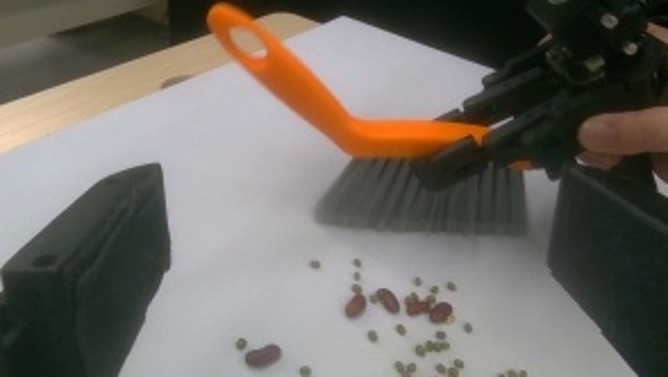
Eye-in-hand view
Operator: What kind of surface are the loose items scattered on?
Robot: They are scattered on a flat white surface.
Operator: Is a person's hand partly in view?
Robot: Yes, part of a hand shows at the right edge.
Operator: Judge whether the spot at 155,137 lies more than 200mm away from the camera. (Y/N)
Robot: Y
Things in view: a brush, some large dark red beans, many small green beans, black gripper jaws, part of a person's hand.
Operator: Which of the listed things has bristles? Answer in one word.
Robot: Brush
